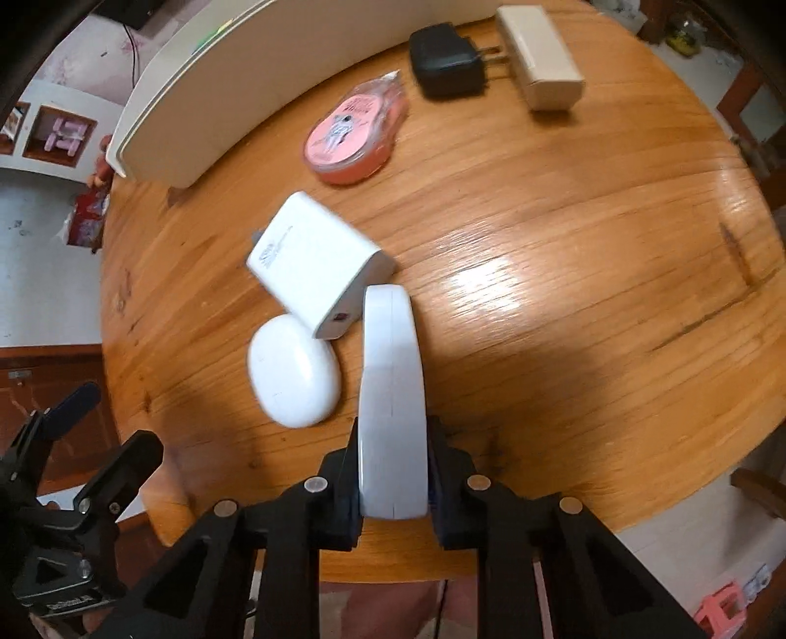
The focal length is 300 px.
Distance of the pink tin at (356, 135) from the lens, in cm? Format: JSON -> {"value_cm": 12}
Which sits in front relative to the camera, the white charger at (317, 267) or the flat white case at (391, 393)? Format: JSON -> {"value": "flat white case"}
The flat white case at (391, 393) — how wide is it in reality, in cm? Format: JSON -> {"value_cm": 2}
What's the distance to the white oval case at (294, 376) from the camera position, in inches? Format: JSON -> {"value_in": 5}
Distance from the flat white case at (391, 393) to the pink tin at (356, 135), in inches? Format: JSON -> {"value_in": 5}
